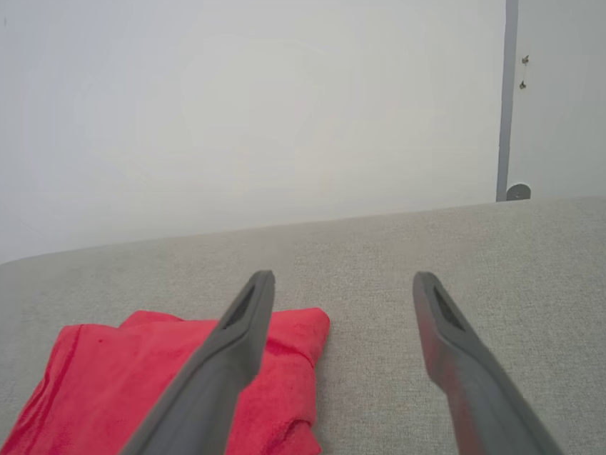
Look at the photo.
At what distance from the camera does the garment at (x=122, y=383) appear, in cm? Roughly 24 centimeters
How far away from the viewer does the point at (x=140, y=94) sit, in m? Roughly 0.65 meters
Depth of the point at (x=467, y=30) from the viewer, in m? Roughly 0.49 meters
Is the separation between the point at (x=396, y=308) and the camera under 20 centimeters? No
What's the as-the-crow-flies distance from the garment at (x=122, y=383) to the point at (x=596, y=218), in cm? Roughly 45 centimeters
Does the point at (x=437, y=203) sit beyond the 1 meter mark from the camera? No
